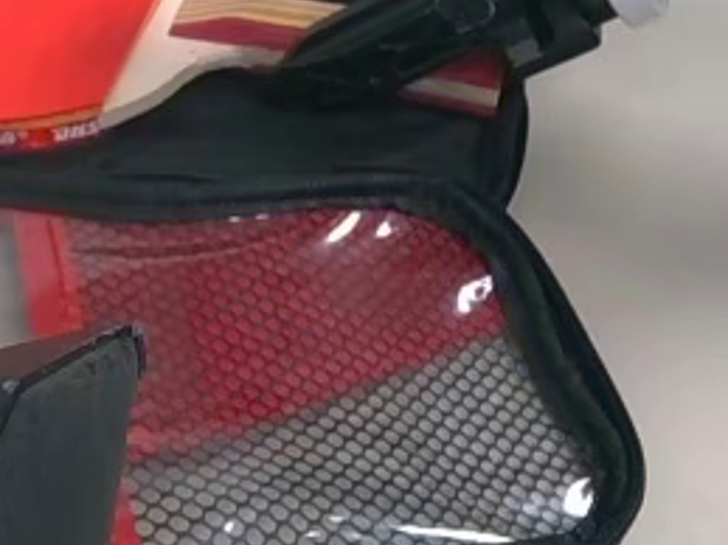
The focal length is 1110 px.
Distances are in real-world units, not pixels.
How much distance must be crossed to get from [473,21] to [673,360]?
0.099 meters

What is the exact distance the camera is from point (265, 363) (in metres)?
0.251

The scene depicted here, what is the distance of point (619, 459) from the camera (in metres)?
0.236

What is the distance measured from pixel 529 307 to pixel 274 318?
61 millimetres

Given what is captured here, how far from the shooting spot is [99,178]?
0.922 feet

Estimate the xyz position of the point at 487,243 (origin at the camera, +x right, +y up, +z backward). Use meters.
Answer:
(0.031, 0.007, -0.276)

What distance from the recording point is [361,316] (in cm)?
26.4

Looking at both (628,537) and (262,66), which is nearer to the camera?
(628,537)

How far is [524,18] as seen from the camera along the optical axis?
0.949ft

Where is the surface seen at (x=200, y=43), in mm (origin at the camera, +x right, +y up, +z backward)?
(-47, 67, -325)

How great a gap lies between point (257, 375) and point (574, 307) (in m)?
0.088

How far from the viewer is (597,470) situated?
238 mm

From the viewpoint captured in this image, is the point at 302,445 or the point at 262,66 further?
the point at 262,66

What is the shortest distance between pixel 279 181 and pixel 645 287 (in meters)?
0.101

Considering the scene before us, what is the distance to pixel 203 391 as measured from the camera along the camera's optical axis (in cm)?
24.2

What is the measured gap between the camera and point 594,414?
0.244 meters

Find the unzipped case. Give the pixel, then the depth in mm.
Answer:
[335, 431], 239 mm
